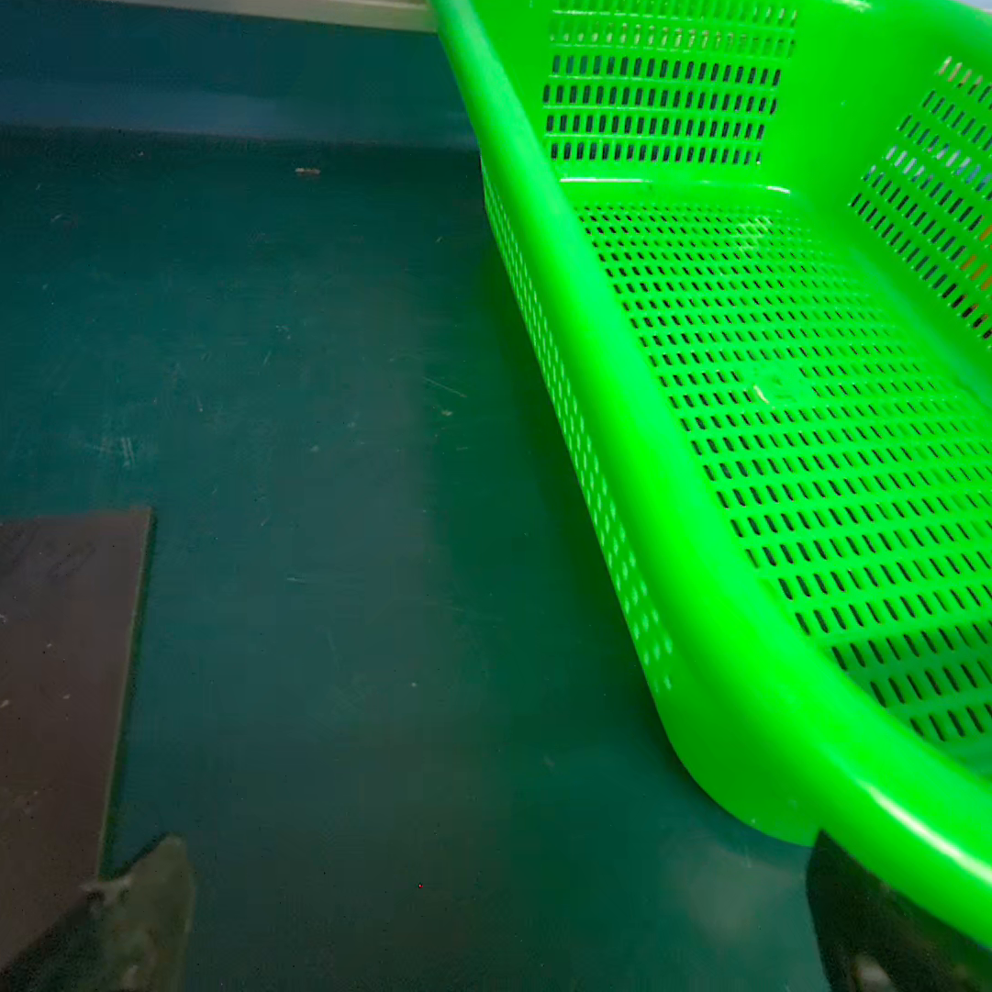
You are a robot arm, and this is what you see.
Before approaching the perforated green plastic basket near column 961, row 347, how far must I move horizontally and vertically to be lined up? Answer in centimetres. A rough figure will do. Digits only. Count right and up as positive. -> 22, 0
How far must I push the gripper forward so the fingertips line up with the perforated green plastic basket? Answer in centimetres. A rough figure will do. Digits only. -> 23
